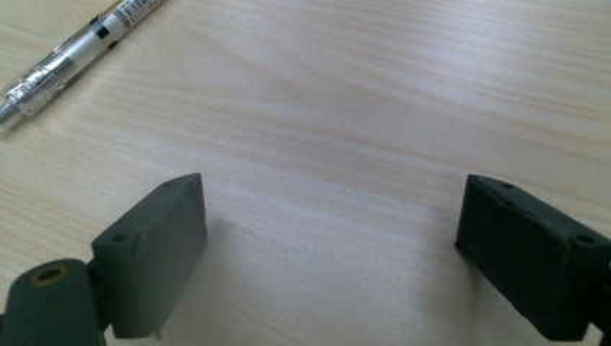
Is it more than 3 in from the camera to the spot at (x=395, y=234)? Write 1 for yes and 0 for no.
1
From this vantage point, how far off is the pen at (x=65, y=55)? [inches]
5.1 in
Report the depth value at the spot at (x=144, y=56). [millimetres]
142 mm
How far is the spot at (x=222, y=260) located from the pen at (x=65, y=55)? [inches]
4.4 in
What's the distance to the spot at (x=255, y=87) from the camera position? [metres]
0.133 m
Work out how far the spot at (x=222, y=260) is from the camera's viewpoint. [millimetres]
99 mm
